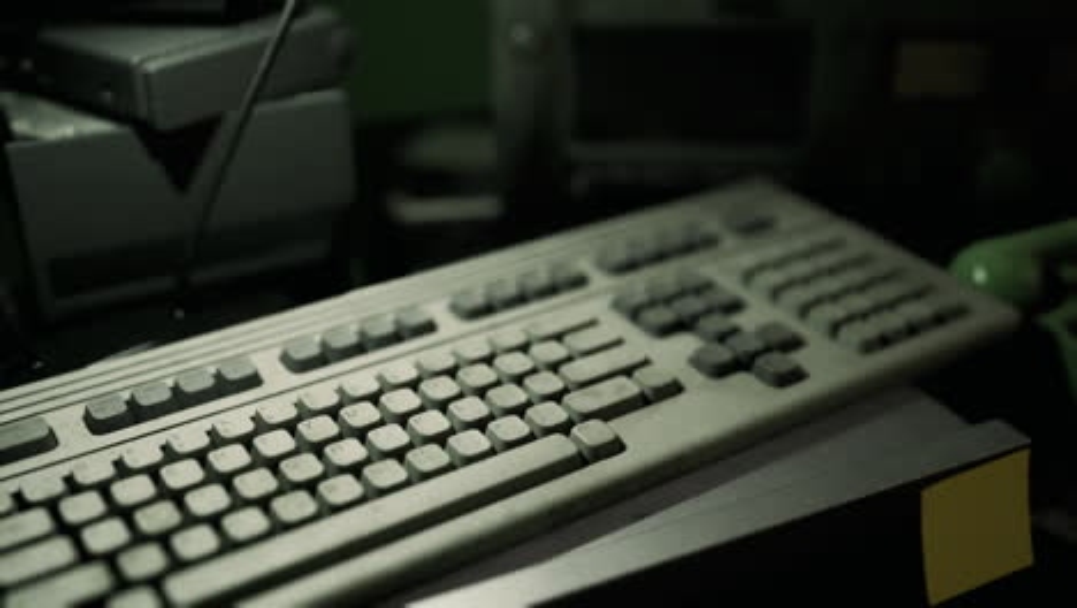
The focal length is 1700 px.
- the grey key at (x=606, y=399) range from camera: 65.6 cm
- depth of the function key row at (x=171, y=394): 64.5 cm
